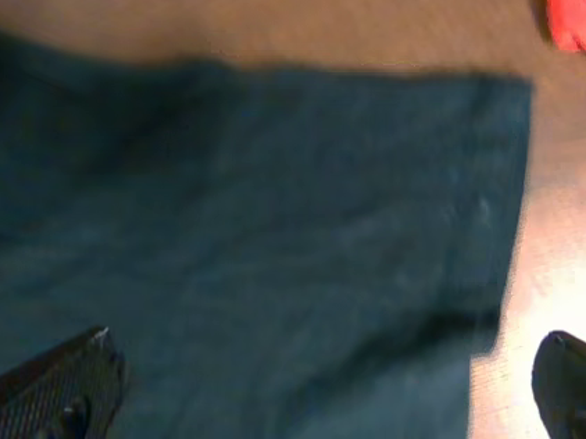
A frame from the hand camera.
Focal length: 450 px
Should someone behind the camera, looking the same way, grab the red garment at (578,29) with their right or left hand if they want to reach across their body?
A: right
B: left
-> B
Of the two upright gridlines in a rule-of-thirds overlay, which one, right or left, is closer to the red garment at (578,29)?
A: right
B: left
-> A
